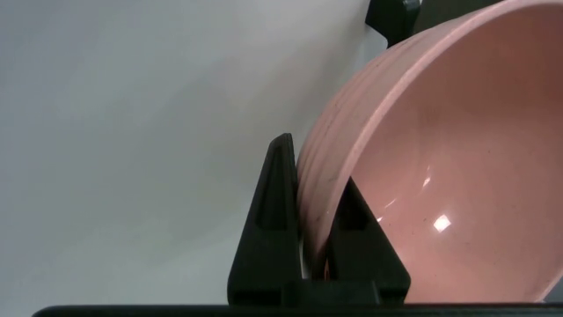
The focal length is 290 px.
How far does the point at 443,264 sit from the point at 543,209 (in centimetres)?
5.9

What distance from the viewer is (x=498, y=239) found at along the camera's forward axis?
16.4 cm

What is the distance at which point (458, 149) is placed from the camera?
16.3 centimetres

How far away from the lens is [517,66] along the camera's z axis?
12.1 centimetres

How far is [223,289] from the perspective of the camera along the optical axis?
0.270m

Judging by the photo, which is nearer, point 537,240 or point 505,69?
point 505,69

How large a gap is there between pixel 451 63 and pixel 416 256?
0.353 ft

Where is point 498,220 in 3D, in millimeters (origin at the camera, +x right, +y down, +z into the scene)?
(126, 33, 165)

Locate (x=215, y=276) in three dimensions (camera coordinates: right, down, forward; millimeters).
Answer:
(-59, 103, 262)

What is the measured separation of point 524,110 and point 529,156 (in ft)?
0.093

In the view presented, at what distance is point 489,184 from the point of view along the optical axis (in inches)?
6.48

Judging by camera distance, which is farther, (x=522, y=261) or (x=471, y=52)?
(x=522, y=261)

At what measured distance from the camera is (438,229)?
6.80 inches

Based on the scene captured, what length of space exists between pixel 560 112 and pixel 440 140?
0.165 ft

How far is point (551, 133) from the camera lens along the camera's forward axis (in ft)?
0.458

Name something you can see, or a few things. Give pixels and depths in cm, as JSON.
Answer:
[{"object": "bowl", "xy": [440, 176], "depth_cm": 17.0}]

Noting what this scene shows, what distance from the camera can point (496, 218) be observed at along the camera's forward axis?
16.5 cm
